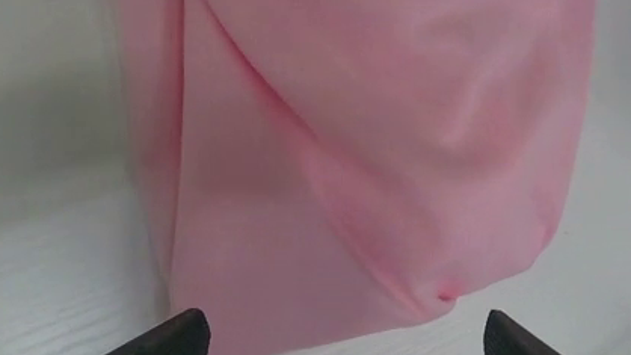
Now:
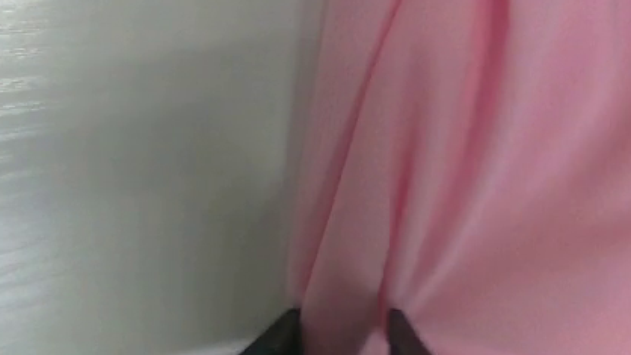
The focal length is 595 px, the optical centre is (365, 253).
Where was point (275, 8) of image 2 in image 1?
[63, 47]
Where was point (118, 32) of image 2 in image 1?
out of view
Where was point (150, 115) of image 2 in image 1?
out of view
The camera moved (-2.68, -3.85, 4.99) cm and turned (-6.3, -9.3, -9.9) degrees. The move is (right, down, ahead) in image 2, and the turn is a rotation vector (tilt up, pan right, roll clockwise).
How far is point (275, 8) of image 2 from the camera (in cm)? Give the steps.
In image 1: (63, 47)
Lens distortion: small
Corrected for the turn = (63, 47) rotated by (6.3, 9.3, 9.9) degrees = (208, -55)
Disparity in x = 208 - 275 = -67 px
Pixels from centre = 208 - 365 = -157 px
Depth = (focal length × move right - pixels from centre × move ahead) / disparity = (595 × (-2.68) - (-157) × 4.99) / (-67) = (-1594.6 - (-783.43)) / (-67) = -811.17 / (-67) = 12.1 cm
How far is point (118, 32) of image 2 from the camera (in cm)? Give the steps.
In image 1: out of view, so can't triangulate
Estimated depth ≈ 10.8 cm
